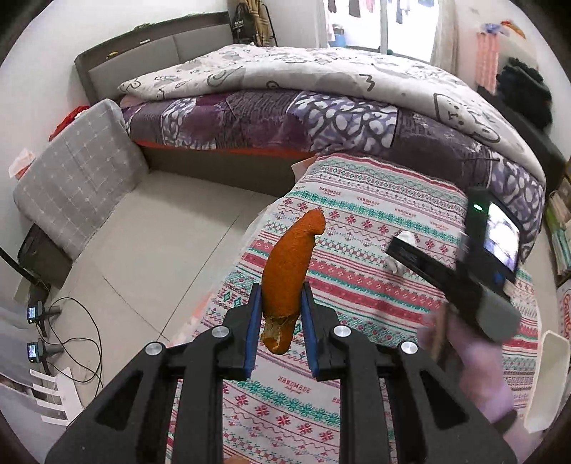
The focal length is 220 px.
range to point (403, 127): 397 millimetres
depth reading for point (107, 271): 678 millimetres
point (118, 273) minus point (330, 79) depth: 194 millimetres
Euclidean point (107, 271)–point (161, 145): 568 millimetres
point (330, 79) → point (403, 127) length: 238 millimetres
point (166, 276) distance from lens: 642 millimetres
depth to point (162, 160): 924 millimetres
